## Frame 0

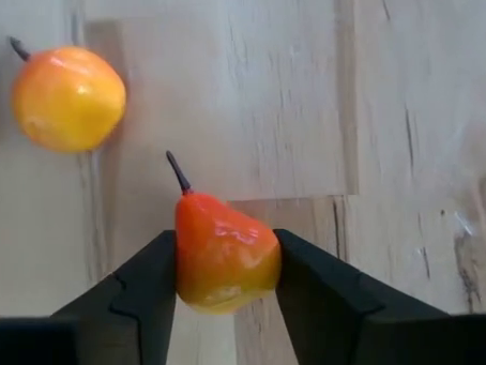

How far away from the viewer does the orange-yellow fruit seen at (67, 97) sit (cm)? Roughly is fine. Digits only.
9

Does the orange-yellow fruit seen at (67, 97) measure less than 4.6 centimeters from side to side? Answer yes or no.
Yes

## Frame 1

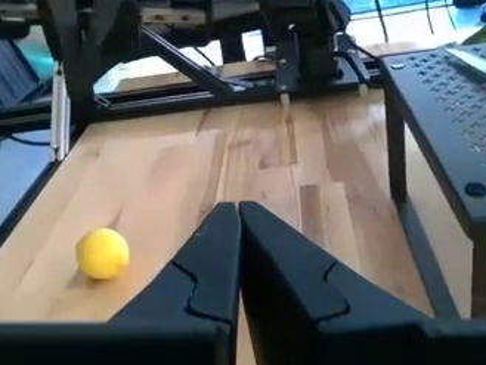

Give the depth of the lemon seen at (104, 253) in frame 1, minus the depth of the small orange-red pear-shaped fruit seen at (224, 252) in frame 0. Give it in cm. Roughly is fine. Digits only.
33

